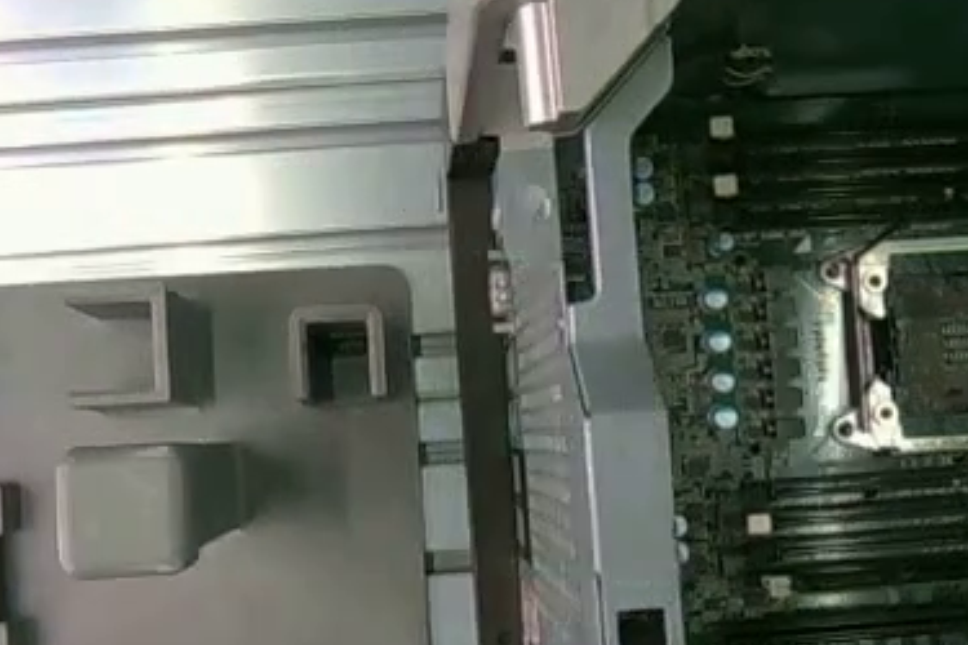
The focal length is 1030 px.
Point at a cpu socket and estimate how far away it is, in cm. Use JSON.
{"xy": [958, 323], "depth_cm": 36.0}
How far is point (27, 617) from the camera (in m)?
0.359
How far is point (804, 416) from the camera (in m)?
0.359
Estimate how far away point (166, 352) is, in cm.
32.7
